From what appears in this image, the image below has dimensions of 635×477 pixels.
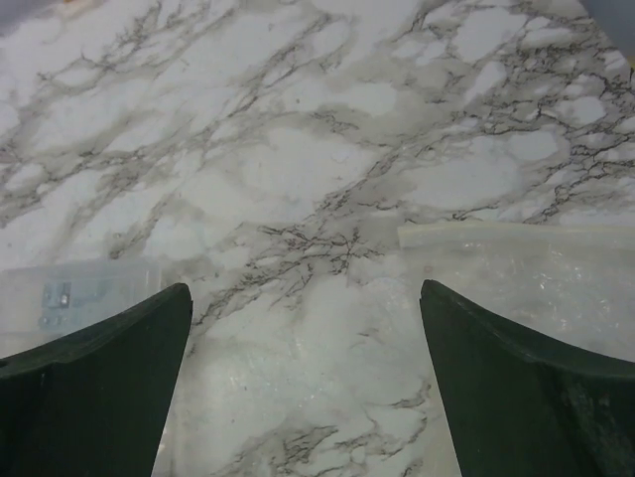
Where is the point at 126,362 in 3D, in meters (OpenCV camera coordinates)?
(-0.051, 0.032, 0.101)

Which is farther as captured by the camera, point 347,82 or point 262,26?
point 262,26

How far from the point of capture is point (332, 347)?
272 mm

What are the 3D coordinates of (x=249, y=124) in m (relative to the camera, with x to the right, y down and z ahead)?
(-0.060, -0.098, 0.330)

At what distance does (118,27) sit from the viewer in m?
0.391

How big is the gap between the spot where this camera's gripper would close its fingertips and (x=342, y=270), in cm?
13.7

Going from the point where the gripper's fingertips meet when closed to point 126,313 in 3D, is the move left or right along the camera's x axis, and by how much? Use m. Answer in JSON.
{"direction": "left", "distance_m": 0.050}

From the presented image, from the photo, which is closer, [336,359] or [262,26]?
[336,359]

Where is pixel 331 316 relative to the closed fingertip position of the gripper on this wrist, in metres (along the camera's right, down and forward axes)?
(0.014, 0.034, 0.128)

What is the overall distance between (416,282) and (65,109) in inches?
14.58

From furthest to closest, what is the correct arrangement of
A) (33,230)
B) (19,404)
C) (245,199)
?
(33,230) > (245,199) > (19,404)

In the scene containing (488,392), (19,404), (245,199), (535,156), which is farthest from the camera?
(245,199)

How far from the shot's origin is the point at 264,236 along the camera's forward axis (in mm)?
303

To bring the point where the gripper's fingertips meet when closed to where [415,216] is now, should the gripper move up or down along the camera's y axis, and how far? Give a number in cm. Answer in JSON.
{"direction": "up", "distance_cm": 3.7}

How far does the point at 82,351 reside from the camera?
8.5 cm

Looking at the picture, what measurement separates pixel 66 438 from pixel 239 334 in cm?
21.3

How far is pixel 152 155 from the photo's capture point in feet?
1.127

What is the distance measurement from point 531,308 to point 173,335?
0.222 m

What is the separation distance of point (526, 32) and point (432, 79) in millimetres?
80

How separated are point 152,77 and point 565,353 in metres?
0.396

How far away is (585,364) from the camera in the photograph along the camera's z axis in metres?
0.075

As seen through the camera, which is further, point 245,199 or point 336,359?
point 245,199

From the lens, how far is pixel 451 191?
0.280 metres

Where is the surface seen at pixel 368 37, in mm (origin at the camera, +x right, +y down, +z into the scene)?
(41, -171, 326)

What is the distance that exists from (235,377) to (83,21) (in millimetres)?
397

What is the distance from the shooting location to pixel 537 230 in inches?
10.32

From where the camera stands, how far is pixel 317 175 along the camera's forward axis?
0.306 metres
